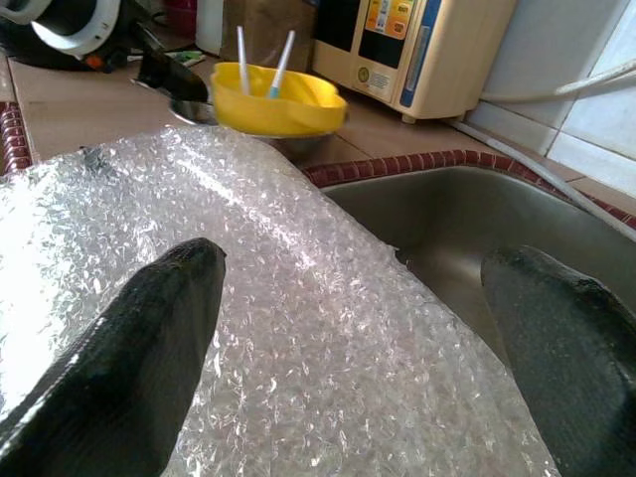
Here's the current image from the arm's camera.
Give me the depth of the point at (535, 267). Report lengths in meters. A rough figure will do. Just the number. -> 0.08
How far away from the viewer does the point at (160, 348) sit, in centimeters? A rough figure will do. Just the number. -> 7
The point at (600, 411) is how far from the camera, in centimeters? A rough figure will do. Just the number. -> 6
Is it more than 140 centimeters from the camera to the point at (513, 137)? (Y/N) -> N.
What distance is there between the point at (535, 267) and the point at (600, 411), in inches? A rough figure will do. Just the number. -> 1
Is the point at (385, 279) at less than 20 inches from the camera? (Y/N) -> Y.
